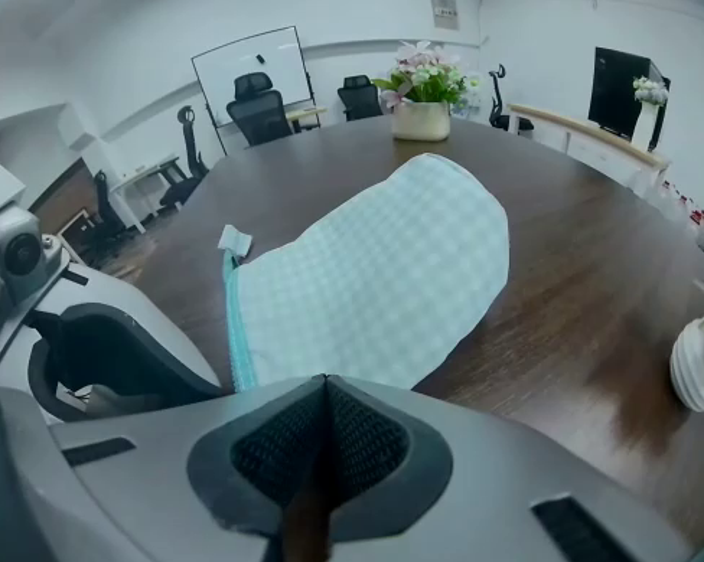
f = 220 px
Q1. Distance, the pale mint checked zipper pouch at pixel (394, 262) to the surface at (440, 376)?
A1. 6.9 cm.

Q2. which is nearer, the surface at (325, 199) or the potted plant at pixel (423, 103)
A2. The surface at (325, 199).

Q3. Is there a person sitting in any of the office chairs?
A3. No, the chairs are empty.

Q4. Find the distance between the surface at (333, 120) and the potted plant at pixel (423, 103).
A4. 301.2 cm.

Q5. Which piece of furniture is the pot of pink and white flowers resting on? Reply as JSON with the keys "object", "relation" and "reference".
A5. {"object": "flower pot", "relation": "on", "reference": "table"}

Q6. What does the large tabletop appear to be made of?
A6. Dark brown wood

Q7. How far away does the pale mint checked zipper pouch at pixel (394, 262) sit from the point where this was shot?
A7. 12.5 cm.

